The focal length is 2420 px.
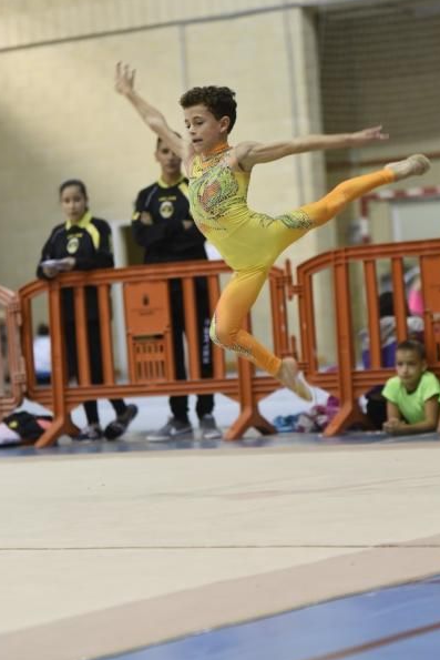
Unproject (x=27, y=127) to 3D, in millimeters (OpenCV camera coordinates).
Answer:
(-2948, -3100, 37029)

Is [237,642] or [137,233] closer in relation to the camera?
[237,642]

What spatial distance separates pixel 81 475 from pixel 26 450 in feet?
12.9

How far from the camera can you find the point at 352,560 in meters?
7.37

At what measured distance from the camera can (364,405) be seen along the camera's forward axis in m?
19.7

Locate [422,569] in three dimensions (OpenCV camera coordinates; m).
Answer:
(0.59, 0.69, 6.98)

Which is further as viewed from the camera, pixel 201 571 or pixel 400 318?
pixel 400 318

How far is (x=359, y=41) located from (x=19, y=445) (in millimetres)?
20512

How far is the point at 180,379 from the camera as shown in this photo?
17.4 metres

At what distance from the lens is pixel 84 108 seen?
36526mm

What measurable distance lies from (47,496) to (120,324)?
25.2 m

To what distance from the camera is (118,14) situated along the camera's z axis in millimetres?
35999

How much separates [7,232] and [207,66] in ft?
14.5

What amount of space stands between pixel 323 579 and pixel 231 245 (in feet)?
18.2

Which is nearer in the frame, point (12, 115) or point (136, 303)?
point (136, 303)

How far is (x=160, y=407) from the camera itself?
2478 cm

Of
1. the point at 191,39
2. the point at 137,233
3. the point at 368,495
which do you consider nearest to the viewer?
the point at 368,495

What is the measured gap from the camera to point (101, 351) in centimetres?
1794

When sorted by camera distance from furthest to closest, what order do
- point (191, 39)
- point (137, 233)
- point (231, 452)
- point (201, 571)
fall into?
point (191, 39), point (137, 233), point (231, 452), point (201, 571)

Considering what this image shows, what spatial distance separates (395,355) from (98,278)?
2.26 metres

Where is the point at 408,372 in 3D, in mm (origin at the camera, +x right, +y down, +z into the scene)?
(1205, 269, 15470)

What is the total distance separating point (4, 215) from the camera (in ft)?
123

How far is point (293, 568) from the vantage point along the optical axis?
7.25 meters
